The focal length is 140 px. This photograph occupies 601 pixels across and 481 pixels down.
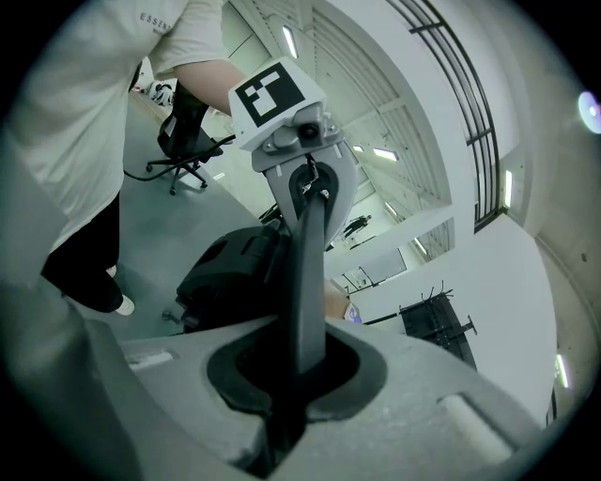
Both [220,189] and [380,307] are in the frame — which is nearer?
[220,189]

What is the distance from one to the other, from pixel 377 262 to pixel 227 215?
296.6 cm

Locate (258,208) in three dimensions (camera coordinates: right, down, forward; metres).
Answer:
(-0.778, -0.573, 2.435)

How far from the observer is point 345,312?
91.4 centimetres

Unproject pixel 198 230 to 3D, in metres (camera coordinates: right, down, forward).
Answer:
(-0.925, -0.084, 1.098)

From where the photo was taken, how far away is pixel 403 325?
152.7 cm

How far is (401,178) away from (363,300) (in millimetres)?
3273

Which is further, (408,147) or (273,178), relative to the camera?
(408,147)

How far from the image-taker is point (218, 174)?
197.3 centimetres

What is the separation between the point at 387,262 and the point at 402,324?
154.5cm

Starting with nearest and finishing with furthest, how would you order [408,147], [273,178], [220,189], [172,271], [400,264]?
[273,178]
[172,271]
[220,189]
[408,147]
[400,264]

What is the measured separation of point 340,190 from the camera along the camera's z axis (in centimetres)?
14.2

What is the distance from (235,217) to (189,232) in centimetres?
59.2

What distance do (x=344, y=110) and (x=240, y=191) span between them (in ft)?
12.26

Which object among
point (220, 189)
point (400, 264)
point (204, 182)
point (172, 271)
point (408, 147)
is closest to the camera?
point (172, 271)

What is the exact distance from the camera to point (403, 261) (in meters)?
2.75

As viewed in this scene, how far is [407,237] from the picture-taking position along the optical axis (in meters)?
1.75

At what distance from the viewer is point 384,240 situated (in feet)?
6.30

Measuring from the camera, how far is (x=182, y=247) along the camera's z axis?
91.9 cm

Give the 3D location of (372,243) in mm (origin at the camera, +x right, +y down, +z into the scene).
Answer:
(1067, 56, 2027)

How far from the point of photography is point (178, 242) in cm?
91.0

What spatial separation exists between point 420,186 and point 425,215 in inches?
58.48

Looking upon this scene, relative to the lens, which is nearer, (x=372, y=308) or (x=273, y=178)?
(x=273, y=178)
